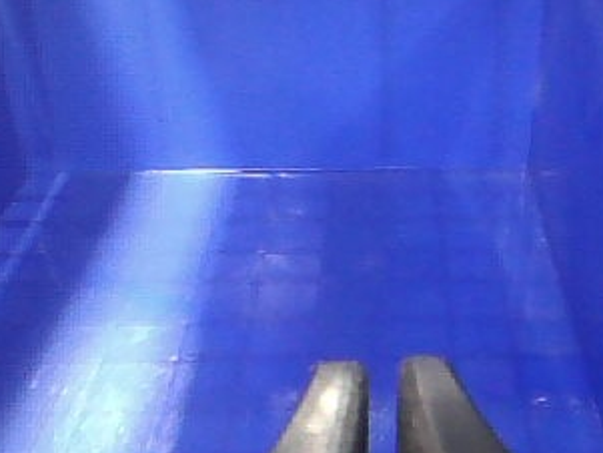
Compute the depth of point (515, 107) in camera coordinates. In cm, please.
58.0 cm
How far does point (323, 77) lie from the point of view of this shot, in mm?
583 mm
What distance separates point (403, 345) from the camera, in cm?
46.1 cm
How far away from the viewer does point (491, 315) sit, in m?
0.476 m
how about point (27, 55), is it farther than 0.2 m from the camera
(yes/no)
yes
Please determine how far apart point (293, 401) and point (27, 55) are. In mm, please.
283 mm
